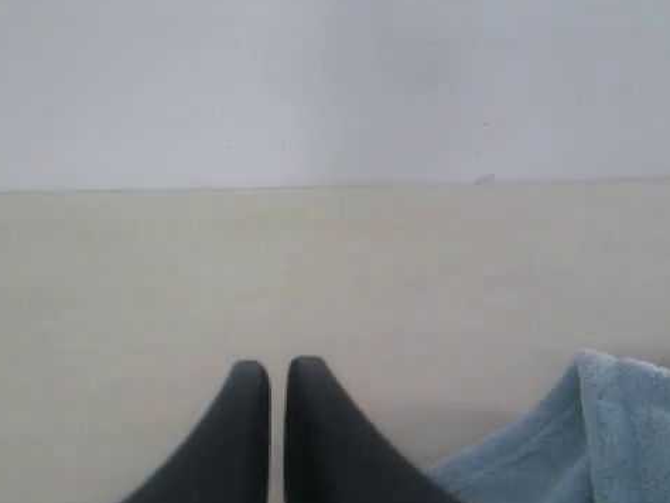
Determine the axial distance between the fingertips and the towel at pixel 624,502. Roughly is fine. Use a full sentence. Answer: To be level with the towel, the gripper must still advance 18 centimeters.
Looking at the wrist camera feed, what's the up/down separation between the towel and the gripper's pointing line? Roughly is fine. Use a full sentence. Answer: In gripper coordinates, the vertical delta from the gripper's pointing axis to the towel is 16 centimeters down.
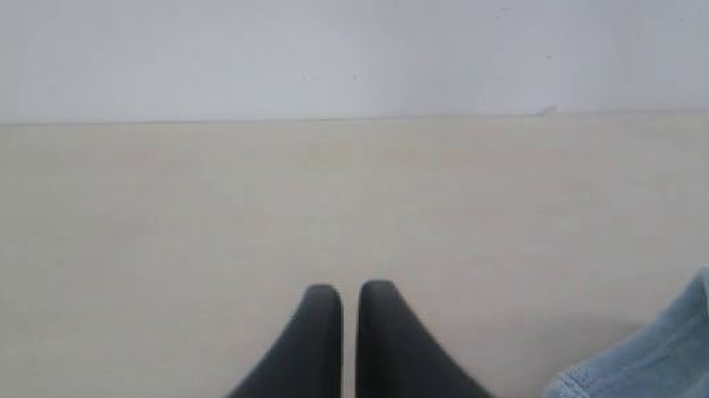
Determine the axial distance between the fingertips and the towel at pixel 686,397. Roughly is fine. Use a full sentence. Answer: To be level with the towel, the gripper must still advance 21 centimeters.
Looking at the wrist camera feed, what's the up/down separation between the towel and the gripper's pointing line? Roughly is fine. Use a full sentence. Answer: In gripper coordinates, the vertical delta from the gripper's pointing axis to the towel is 17 centimeters down.
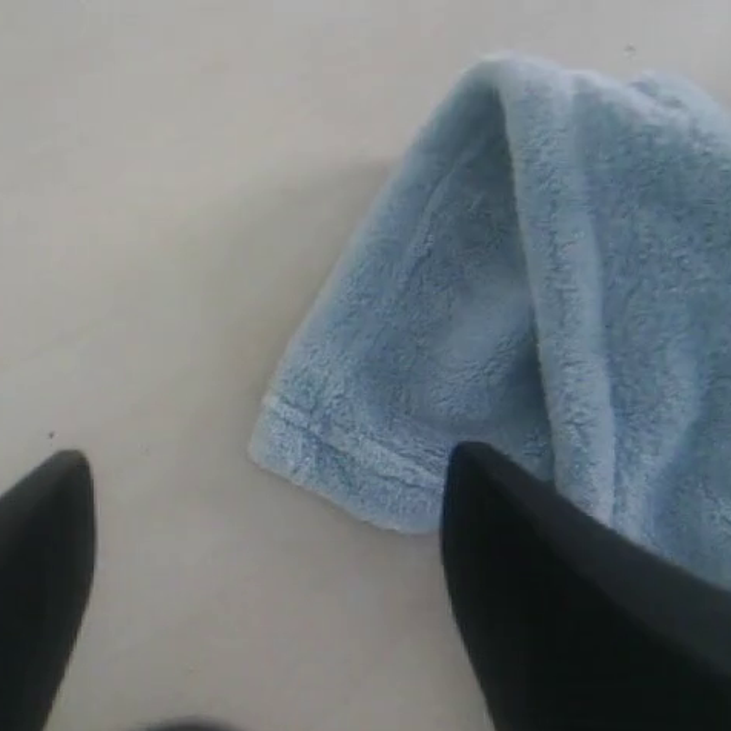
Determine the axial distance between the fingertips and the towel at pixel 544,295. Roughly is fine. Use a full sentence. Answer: To be level with the towel at pixel 544,295, the gripper must still advance 11 centimeters.
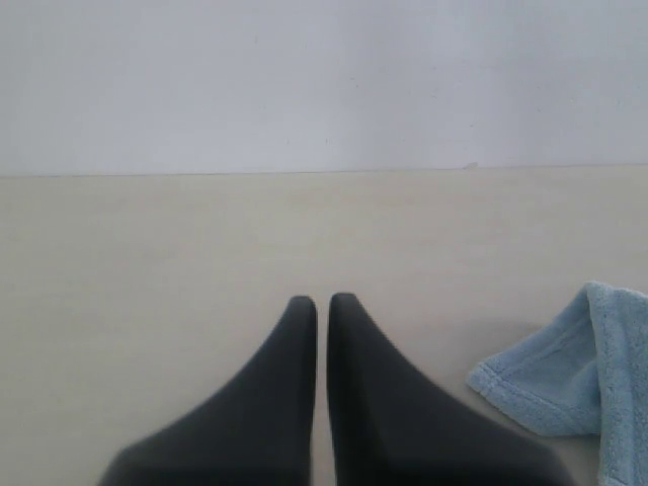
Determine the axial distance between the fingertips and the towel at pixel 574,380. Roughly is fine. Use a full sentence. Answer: To be level with the towel, the gripper must still advance 21 centimeters.
